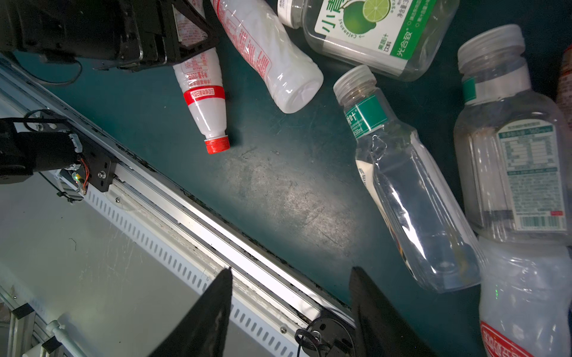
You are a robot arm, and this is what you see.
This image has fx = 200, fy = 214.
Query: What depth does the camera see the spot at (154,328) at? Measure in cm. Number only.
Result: 38.2
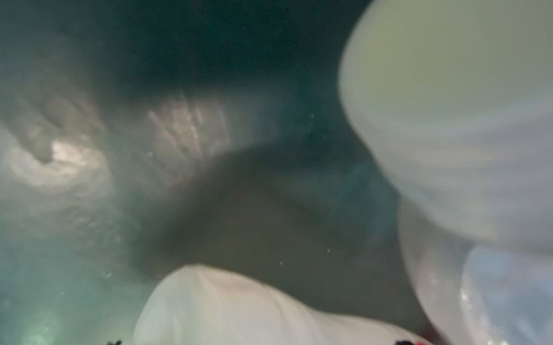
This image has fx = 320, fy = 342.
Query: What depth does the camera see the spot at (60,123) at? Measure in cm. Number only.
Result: 6.3
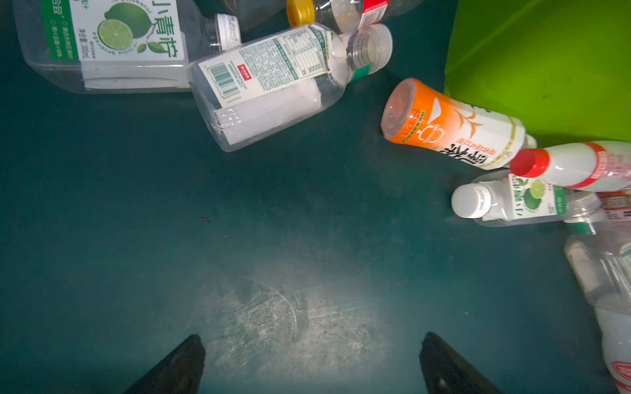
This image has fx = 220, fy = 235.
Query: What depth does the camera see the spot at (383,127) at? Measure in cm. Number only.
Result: 25.2
